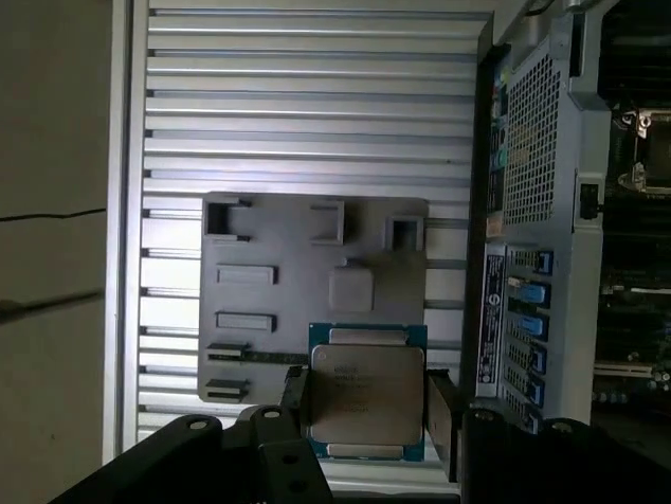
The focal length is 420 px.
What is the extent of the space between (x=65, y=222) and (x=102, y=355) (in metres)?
0.429

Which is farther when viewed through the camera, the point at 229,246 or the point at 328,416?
the point at 229,246

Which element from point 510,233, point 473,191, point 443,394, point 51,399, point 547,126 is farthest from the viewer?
point 51,399

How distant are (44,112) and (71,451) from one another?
1.072m

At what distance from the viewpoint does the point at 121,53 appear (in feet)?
1.363

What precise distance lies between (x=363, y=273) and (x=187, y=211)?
0.232 m

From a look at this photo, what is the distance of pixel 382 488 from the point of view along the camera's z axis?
1.342 feet

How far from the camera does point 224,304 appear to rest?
0.408 m

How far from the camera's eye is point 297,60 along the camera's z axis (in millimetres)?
409

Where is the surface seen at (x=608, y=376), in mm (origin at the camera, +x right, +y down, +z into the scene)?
(247, 113, 374)

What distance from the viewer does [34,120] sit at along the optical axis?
4.212 feet

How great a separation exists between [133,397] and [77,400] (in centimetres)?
112.8

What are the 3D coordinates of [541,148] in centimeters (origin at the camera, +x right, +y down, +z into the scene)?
(13.6, -6.8, 27.6)

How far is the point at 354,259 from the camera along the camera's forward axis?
40.2 centimetres

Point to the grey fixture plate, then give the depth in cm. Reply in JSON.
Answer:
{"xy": [314, 241], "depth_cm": 37.1}

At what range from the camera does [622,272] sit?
376 mm

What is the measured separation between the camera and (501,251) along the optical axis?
38.0 cm

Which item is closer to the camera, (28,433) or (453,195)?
(453,195)

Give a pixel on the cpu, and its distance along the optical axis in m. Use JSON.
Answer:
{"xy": [366, 389], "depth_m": 0.157}
